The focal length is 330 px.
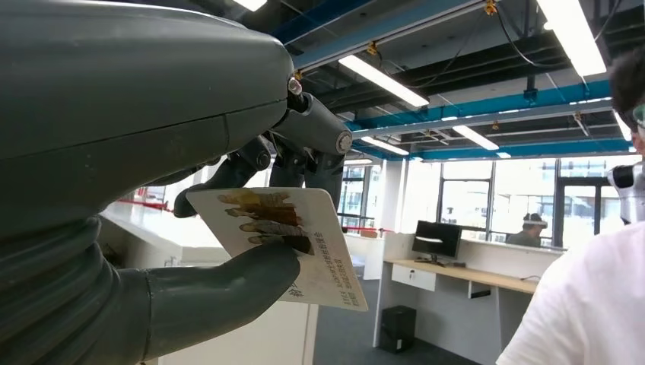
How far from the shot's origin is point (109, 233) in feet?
4.470

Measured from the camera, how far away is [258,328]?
393 mm

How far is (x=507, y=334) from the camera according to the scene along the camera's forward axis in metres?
2.204
